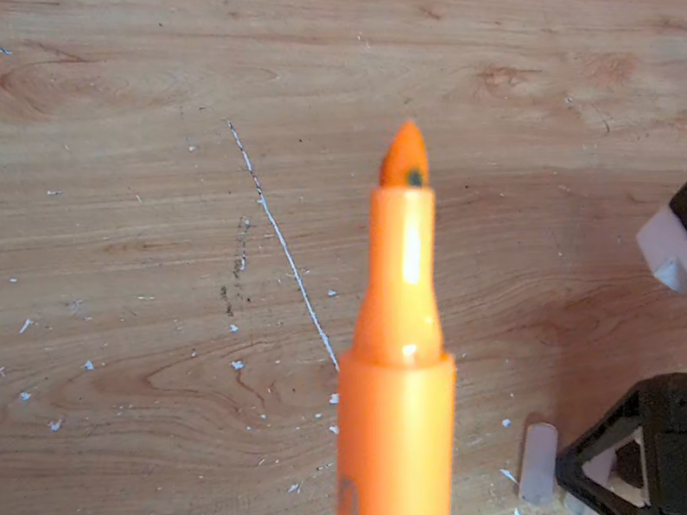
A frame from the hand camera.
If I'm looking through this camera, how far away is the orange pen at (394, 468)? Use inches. about 2.6 inches
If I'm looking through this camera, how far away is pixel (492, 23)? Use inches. about 18.7 inches
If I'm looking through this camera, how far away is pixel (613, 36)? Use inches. about 20.0 inches
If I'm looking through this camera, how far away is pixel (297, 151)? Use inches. about 14.1 inches
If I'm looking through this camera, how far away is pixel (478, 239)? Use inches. about 13.9 inches
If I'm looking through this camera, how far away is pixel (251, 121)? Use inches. about 14.3 inches
